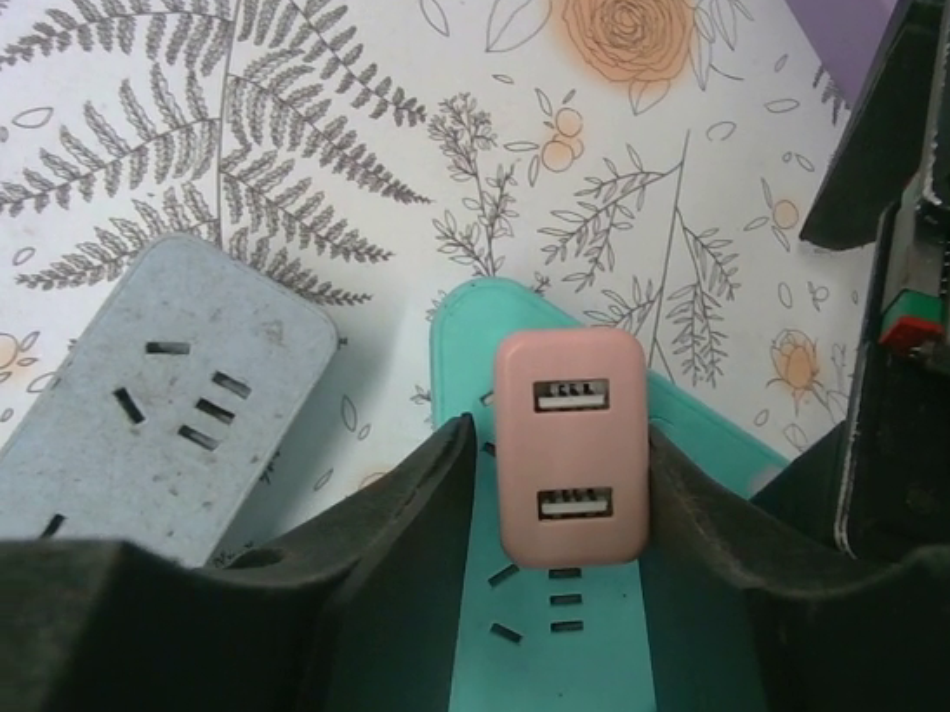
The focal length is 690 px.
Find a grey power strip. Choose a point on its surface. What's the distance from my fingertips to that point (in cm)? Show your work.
Where the fingertips would meet: pixel (551, 437), depth ≈ 14.9 cm
Grey power strip: pixel (165, 407), depth ≈ 14.0 cm
Ahead = object depth - fingertip depth = 14.0 - 14.9 = -0.9 cm
Right of the fingertips ≈ -8.0 cm
Down from the fingertips ≈ -0.7 cm
Straight-line distance = sqrt(ahead^2 + right^2 + down^2) = sqrt((-0.9)^2 + (-8.0)^2 + (-0.7)^2) = 8.1 cm
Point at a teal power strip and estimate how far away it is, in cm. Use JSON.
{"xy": [565, 700], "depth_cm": 15.7}
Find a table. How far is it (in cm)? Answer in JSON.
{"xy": [349, 145], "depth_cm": 17.8}
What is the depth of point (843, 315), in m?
0.226
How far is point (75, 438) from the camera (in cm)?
13.5
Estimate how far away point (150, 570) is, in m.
0.038
